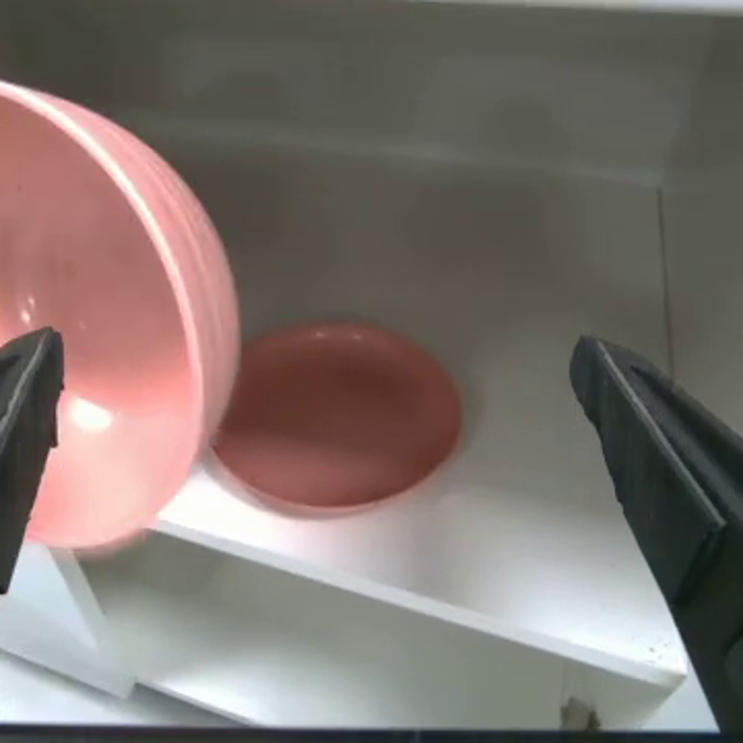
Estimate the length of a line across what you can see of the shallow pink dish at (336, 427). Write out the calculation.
Physical size ≈ 12.9 cm
Opposite edges: (336, 322), (336, 517)
Size in the image = 517 − 322 = 195 px
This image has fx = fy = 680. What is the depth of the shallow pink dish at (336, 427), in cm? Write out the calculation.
Distance from the camera = focal length × physical size ÷ size in the image = 680 × 12.9 ÷ 195 = 45.0 cm
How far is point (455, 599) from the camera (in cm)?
36.2
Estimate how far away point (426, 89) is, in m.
0.65
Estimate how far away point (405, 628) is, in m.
0.64
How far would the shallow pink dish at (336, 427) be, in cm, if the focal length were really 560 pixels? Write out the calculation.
Distance from the camera = focal length × physical size ÷ size in the image = 560 × 12.9 ÷ 195 = 37.0 cm
